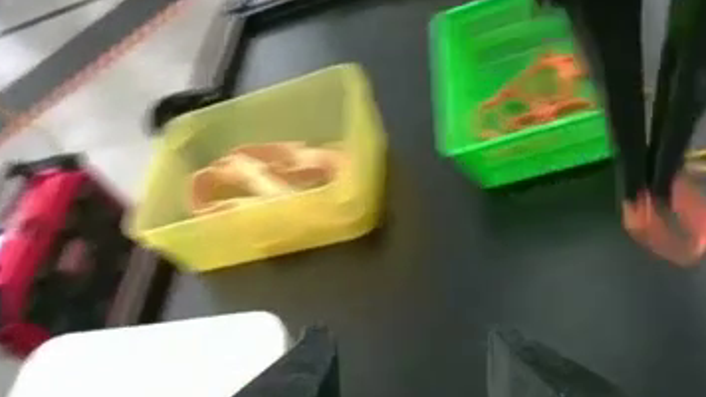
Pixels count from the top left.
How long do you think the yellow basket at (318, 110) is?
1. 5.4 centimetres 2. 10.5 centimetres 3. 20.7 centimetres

3.

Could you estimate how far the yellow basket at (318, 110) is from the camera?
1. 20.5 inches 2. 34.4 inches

1.

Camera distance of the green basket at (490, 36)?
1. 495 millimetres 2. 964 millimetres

1.

